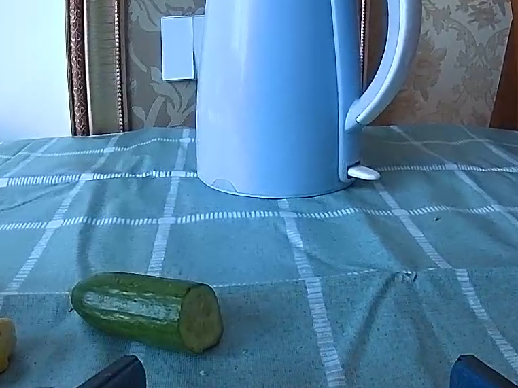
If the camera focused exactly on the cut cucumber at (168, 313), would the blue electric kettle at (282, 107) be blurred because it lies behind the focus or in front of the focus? Behind the focus.
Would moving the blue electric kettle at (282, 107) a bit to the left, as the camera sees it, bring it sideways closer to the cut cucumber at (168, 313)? Yes.
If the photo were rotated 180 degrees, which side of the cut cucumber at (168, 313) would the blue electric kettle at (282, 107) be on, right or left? Left.
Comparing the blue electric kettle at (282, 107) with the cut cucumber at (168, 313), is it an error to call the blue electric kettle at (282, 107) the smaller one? Yes.
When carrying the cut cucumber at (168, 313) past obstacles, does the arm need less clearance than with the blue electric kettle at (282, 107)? Yes.
